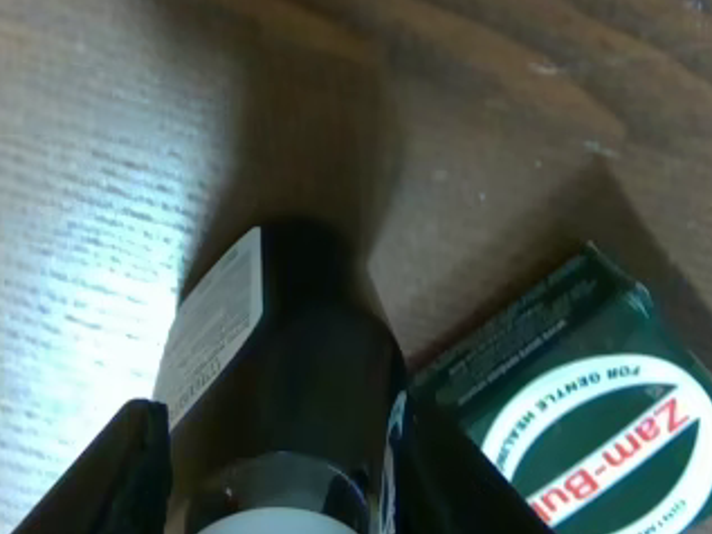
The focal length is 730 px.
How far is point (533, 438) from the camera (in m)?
0.159
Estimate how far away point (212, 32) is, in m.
0.160
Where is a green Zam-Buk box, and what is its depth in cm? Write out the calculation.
Position in the image: (587, 402)
Endpoints: (506, 310), (681, 532)
Apparent size = sqrt((681 - 506)^2 + (532 - 310)^2) = 283 px
Actual size: about 6.4 cm
Distance from the camera = focal length * actual size / apparent size = 730 * 6.4 / 283 = 16.5 cm
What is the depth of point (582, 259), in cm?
17.2
